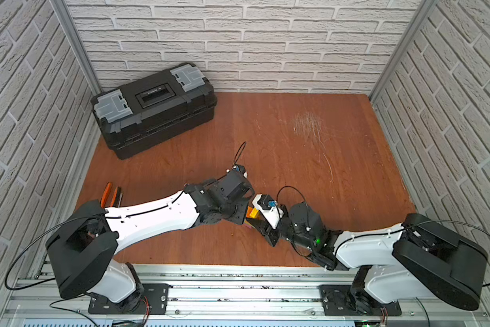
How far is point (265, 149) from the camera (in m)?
1.061
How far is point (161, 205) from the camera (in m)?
0.536
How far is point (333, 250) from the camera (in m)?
0.630
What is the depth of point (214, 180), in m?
0.671
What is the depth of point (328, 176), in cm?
99.5
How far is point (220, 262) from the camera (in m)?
0.819
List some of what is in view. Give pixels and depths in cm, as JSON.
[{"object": "black plastic toolbox", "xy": [136, 122], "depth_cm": 92.6}]
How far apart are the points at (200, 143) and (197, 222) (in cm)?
51.6
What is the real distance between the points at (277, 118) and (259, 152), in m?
0.193
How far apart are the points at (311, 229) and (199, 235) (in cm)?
36.2
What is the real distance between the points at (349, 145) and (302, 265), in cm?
49.4
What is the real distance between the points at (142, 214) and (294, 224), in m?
0.366
